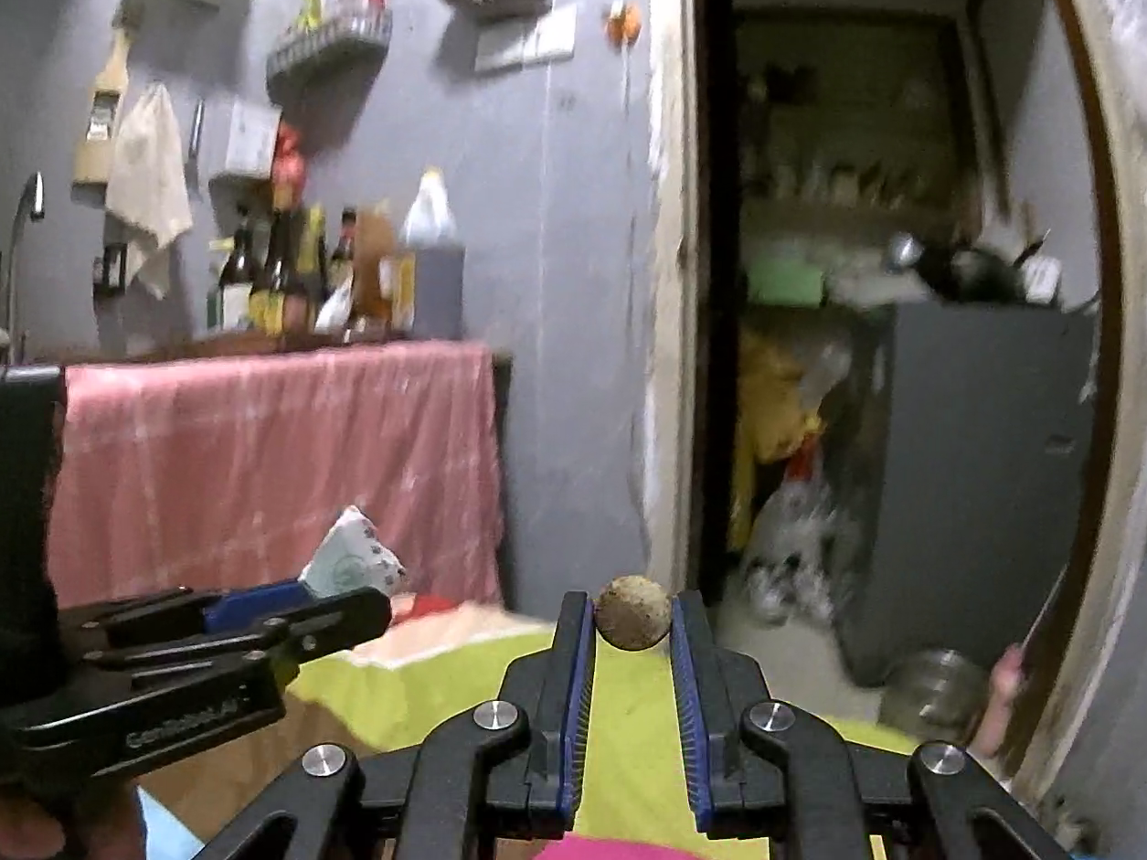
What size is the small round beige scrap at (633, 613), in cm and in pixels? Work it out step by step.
True span ~ 1.6 cm
Edge pixels: (595, 613), (670, 613)
Span in the image = 670 - 595 = 75 px
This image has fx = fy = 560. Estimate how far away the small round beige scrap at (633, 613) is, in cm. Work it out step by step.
Depth = focal length * true span / span in the image = 560 * 1.6 / 75 = 11.9 cm
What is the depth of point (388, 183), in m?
0.815
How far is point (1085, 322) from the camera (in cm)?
83.7
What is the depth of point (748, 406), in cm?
165.3
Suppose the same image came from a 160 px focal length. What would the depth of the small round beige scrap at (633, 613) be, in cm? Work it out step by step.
Depth = focal length * true span / span in the image = 160 * 1.6 / 75 = 3.4 cm
